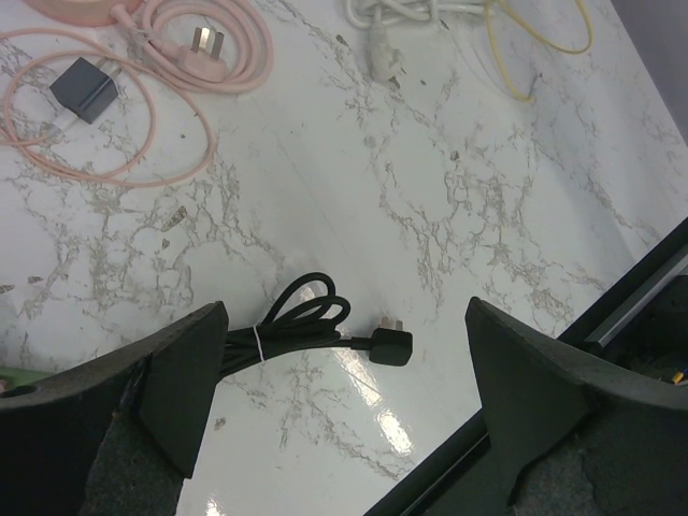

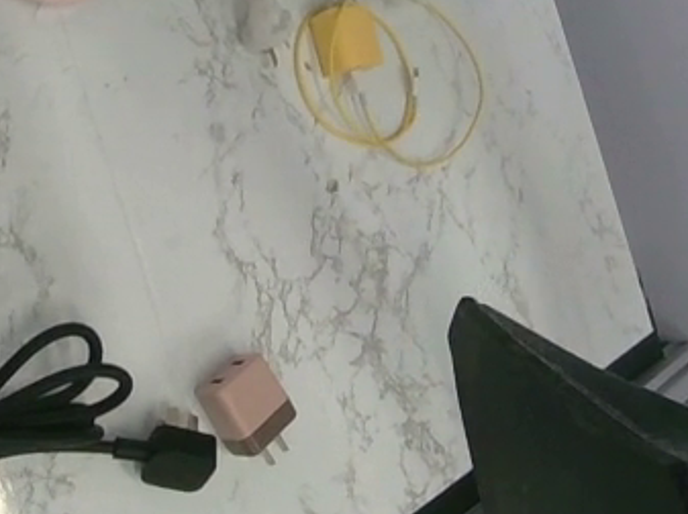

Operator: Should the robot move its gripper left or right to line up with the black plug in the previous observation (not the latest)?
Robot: left
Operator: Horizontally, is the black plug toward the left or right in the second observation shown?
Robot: left
